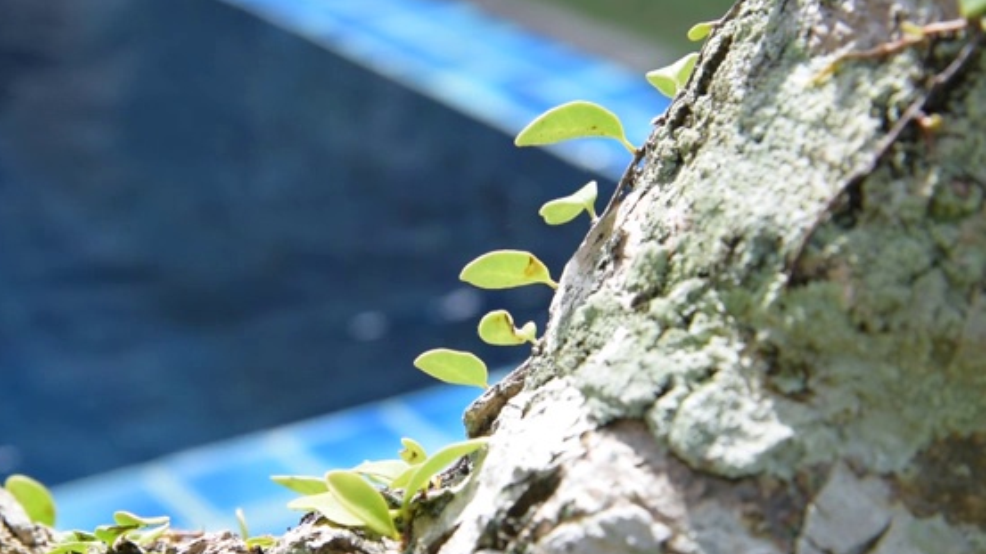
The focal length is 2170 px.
proximity winner point [928, 56] vs the small sprout at [573, 125]:
Point [928, 56].
distance the green foliage at [368, 483] to point [692, 180]:
93 mm.
estimated depth of the green foliage at [368, 483]:
458 mm.
point [972, 373] z distance from camera:
412 mm.
point [692, 180] range from camera:
442 mm.
